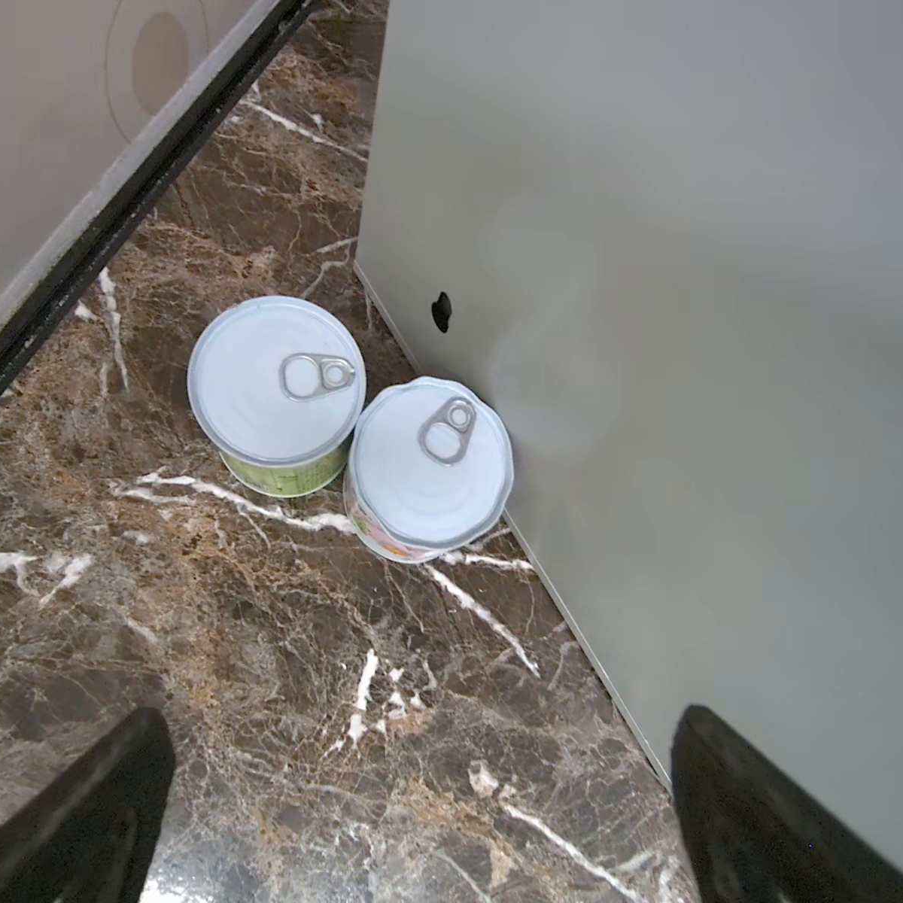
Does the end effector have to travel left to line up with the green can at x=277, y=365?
Yes.

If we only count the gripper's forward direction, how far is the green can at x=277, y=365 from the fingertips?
15.6 centimetres.

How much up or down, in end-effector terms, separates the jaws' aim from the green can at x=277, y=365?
1.9 centimetres up.

